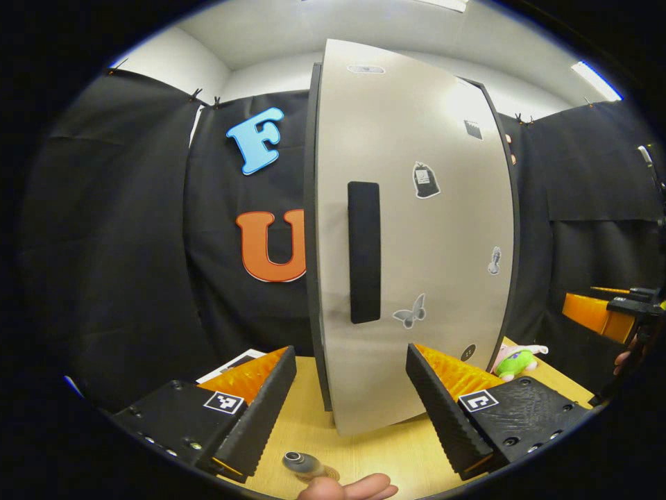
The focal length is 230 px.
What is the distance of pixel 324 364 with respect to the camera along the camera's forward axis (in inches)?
13.26

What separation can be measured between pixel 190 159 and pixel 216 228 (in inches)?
16.23

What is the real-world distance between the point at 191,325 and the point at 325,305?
0.792 metres

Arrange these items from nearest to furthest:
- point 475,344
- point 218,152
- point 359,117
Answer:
point 359,117 < point 475,344 < point 218,152

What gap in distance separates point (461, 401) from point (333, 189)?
0.308 m

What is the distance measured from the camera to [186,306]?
2.482 feet

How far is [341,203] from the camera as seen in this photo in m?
0.312

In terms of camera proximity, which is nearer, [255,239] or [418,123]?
[418,123]

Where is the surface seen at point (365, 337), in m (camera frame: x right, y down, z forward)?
(0.051, 0.162, 0.334)

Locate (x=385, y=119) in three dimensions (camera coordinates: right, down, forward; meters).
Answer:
(0.081, -0.247, 0.304)

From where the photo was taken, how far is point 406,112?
303mm

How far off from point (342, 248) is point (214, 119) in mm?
1041

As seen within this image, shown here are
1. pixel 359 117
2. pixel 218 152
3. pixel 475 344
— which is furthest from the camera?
pixel 218 152

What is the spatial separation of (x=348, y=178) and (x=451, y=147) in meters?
0.204

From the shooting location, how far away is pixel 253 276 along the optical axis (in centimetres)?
79.8

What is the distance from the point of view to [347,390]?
344 millimetres

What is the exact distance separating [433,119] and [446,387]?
0.433 metres

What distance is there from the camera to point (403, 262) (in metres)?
0.326

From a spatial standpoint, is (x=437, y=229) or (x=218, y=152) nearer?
(x=437, y=229)

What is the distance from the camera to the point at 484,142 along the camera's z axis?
1.031ft

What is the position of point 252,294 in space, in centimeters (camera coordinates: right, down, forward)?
(-31.1, 19.0, 80.1)

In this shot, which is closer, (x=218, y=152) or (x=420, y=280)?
(x=420, y=280)

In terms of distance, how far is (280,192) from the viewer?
0.793 meters
